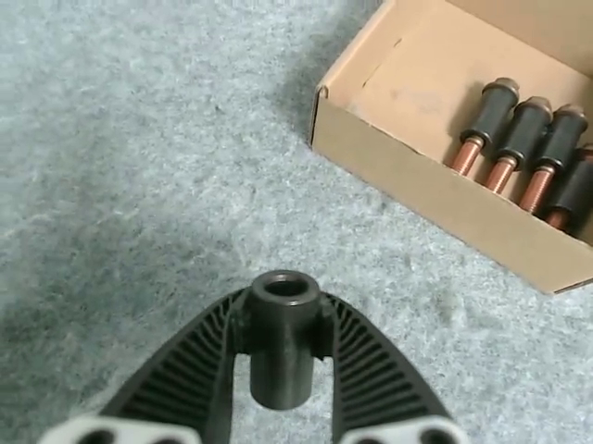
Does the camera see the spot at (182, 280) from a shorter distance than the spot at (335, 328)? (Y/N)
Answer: N
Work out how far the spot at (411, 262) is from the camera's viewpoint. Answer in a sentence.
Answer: The distance between the lens and the spot at (411, 262) is 213 millimeters.
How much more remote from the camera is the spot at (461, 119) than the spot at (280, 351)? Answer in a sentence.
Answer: Behind the spot at (280, 351), at a greater camera distance, sits the spot at (461, 119), by 130 millimeters.
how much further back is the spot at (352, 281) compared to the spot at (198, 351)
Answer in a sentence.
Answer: The spot at (352, 281) is farther from the camera than the spot at (198, 351) by 111 millimeters.
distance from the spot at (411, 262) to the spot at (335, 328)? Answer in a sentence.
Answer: A straight line from the spot at (411, 262) to the spot at (335, 328) would be 115 millimeters long.
